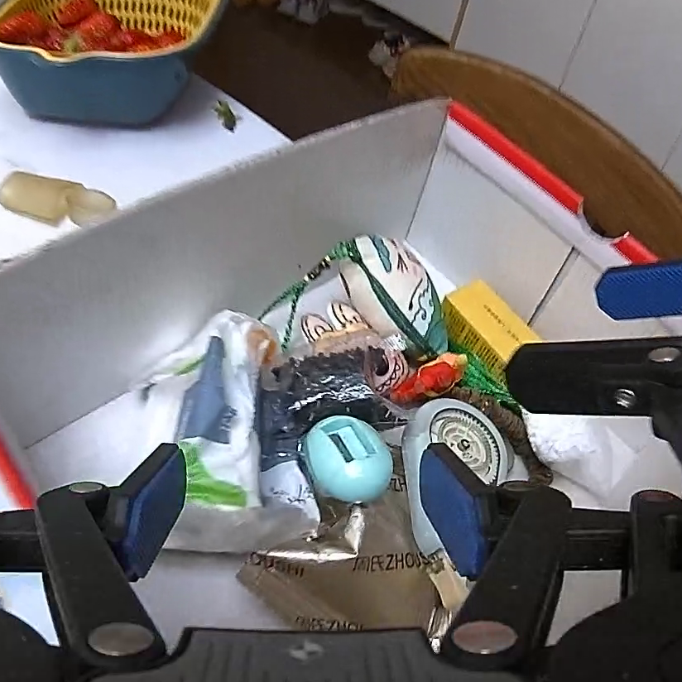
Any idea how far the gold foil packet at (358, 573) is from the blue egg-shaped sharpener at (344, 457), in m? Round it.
0.05 metres
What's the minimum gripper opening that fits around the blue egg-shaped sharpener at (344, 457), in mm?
30 millimetres
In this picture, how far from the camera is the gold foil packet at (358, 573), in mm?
220 millimetres
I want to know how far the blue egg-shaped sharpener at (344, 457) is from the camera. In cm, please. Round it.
23 centimetres
